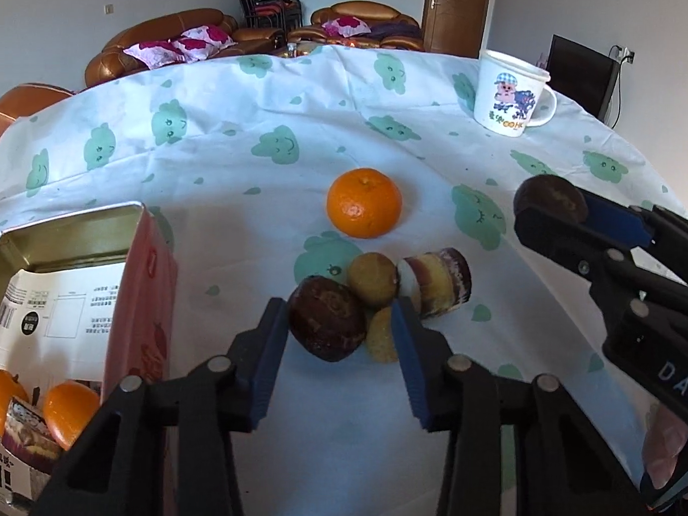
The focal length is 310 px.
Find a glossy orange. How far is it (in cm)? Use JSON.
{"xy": [364, 202], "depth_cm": 17.7}
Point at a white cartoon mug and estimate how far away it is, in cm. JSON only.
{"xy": [512, 93], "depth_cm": 29.8}
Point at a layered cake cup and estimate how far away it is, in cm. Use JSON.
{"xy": [440, 288], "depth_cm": 13.5}
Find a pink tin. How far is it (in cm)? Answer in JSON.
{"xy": [141, 288], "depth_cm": 11.4}
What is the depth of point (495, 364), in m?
0.132
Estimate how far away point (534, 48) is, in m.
2.183
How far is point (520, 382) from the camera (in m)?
0.067
